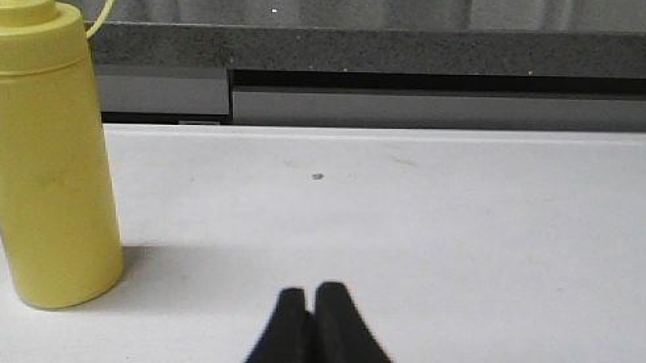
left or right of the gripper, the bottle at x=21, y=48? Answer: left
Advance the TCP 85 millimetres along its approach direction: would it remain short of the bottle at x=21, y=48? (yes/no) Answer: yes
